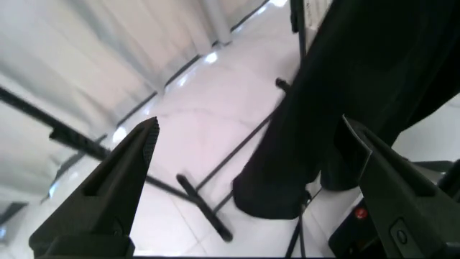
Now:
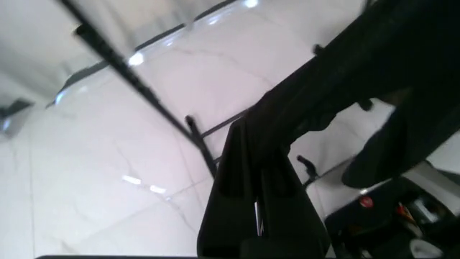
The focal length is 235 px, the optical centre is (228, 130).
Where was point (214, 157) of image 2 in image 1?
[212, 208]
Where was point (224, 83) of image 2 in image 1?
[205, 134]
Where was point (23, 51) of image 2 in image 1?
[11, 156]
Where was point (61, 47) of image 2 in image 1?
[47, 143]
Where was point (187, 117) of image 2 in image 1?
[178, 176]
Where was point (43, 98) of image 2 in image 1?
[37, 195]
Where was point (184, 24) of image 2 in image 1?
[156, 91]
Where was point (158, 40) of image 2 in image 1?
[135, 112]
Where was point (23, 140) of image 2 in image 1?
[21, 244]
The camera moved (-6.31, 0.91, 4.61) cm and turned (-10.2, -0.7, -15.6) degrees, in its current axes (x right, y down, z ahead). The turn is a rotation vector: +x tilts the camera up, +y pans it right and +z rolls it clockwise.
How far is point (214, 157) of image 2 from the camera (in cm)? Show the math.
Match in image 1: (212, 208)
Lens distortion: small
With the camera's turn undone = (212, 208) rotated by (10.2, 0.7, 15.6) degrees = (201, 158)
Parallax in x = 201 - 214 = -13 px
Pixels from centre = 201 - 228 = -27 px
Depth = (focal length * move right - pixels from centre * move ahead) / parallax = (235 * (-6.31) - (-27) * 4.61) / (-13) = (-1482.85 - (-124.47)) / (-13) = -1358.38 / (-13) = 104.5 cm
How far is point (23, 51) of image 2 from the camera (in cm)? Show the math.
Match in image 1: (11, 156)
Lens distortion: too large to triangulate
Depth by eye ≈ 117.5 cm
